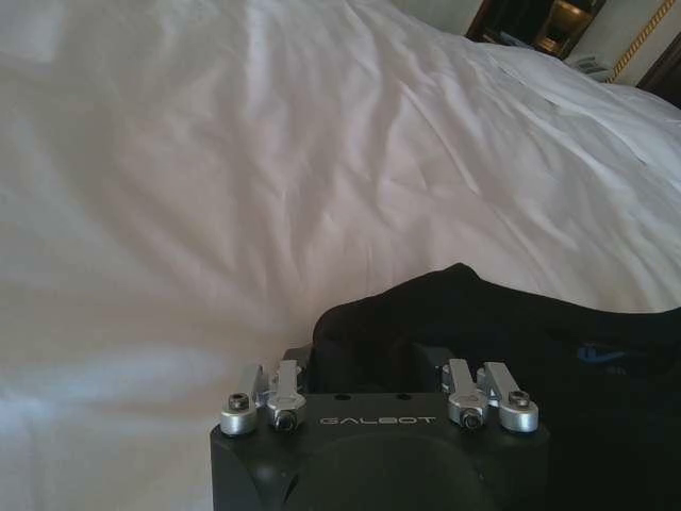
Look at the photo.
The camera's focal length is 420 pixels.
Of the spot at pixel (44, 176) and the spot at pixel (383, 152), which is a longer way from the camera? Between the spot at pixel (44, 176) and the spot at pixel (383, 152), the object deeper in the scene is the spot at pixel (383, 152).
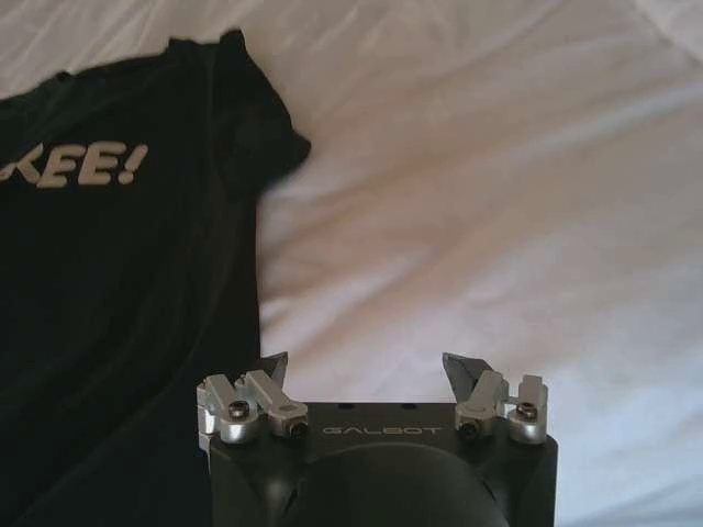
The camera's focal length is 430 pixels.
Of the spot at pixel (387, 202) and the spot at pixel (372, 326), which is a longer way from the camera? Between the spot at pixel (387, 202) and the spot at pixel (372, 326), the object deeper in the scene is the spot at pixel (387, 202).
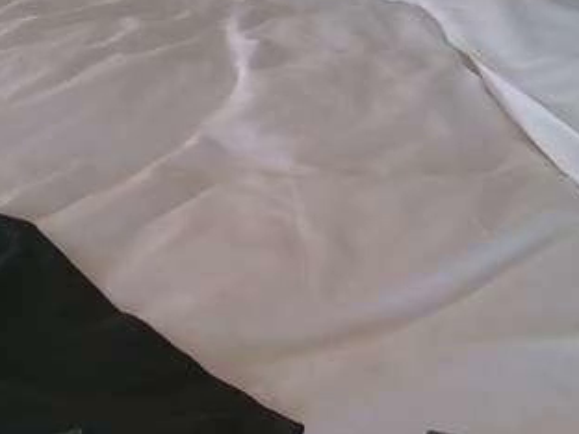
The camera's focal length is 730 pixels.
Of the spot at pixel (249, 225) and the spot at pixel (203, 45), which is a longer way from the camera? Between the spot at pixel (249, 225) and the spot at pixel (203, 45), the object deeper in the scene is the spot at pixel (203, 45).
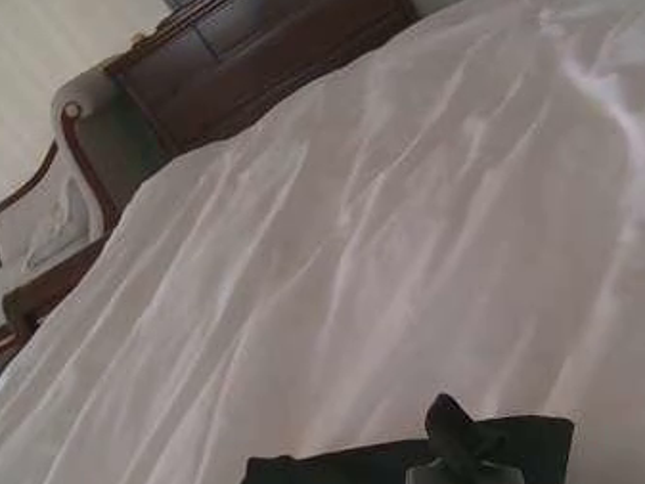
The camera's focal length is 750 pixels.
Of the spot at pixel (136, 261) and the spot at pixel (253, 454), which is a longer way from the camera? Between the spot at pixel (136, 261) and the spot at pixel (253, 454), the object deeper in the scene is the spot at pixel (136, 261).
